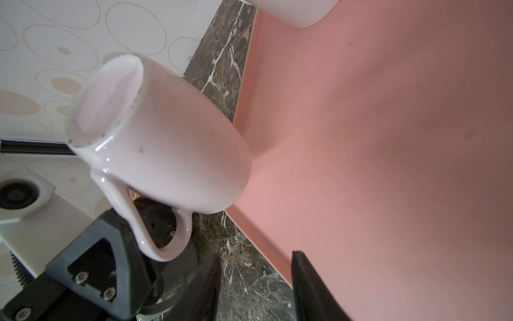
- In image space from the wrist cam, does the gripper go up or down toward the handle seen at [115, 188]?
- up
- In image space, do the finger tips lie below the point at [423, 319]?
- no
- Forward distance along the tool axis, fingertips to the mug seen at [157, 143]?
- approximately 2.7 cm
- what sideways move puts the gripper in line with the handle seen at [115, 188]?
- 7.4 cm to the left
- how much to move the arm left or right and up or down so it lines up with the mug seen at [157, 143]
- 5.0 cm to the left, 5.2 cm up
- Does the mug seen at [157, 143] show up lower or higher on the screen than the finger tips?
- higher
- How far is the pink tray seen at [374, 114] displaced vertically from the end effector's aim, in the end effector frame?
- 5.6 cm up
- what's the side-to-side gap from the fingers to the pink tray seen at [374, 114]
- 8.7 cm to the right
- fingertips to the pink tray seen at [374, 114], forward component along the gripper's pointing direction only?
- approximately 6.7 cm
